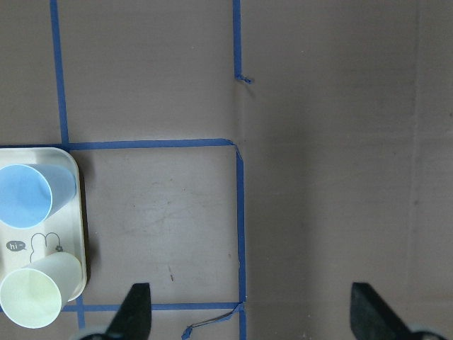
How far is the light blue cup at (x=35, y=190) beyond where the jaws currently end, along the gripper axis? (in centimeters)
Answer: 29.2 cm.
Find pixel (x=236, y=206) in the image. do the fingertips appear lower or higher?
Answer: Lower.
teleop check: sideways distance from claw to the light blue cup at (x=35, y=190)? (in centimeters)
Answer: Left: 28.1 cm.
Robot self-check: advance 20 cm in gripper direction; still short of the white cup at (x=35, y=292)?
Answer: Yes.
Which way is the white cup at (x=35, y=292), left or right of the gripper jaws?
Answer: Left.
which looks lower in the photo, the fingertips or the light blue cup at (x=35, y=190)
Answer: The fingertips.
